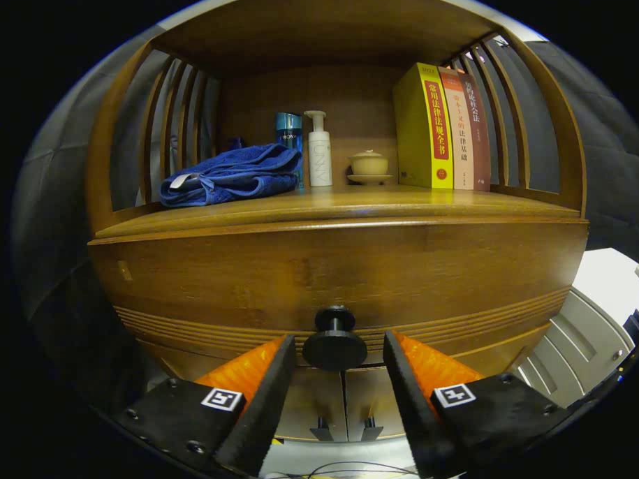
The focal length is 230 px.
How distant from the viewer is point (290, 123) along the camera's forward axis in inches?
15.68

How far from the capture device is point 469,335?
0.146 meters

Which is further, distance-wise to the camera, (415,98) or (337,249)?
(415,98)

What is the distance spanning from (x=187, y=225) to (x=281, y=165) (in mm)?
169

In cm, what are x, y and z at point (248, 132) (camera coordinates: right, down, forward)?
(-17.3, -29.2, 47.0)

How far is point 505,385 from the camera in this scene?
0.148 ft

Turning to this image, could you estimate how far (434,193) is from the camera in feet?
0.728

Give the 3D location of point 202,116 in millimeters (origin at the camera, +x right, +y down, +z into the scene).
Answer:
(-261, -306, 375)

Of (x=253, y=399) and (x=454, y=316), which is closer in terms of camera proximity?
(x=253, y=399)

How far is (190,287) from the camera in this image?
0.495 ft

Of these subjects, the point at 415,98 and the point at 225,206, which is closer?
the point at 225,206

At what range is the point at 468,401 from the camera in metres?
0.044

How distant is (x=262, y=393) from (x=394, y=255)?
0.372ft

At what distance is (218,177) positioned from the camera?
228mm

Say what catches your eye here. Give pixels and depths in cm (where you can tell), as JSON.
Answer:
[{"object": "blue bottle", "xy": [289, 132], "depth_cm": 40.3}, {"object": "countertop", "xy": [334, 202]}, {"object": "white pump bottle", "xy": [319, 151], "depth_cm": 42.5}, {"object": "saucer", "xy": [369, 178], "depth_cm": 39.1}, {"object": "black round knob", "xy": [334, 343], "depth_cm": 11.3}, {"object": "folded blue towel", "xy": [232, 174], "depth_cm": 22.7}]

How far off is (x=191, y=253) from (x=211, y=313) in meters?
0.055

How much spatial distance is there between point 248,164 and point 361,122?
0.323 metres

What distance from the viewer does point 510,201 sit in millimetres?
163
